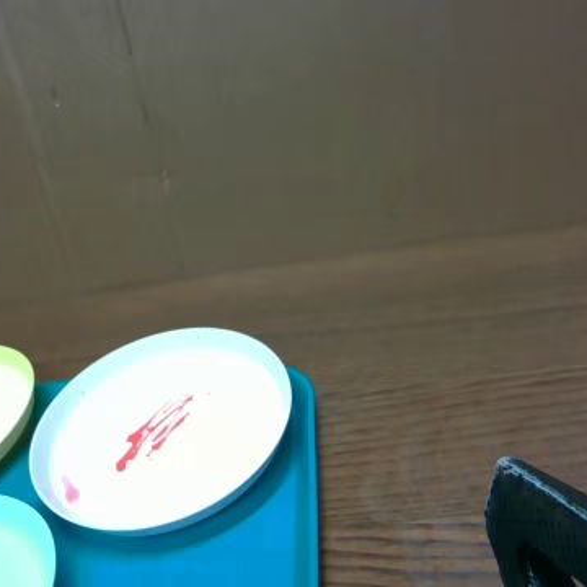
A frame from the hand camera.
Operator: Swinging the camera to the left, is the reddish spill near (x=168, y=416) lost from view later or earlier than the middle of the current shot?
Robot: later
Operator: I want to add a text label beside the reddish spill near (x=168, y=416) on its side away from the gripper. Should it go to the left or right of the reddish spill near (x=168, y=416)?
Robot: left
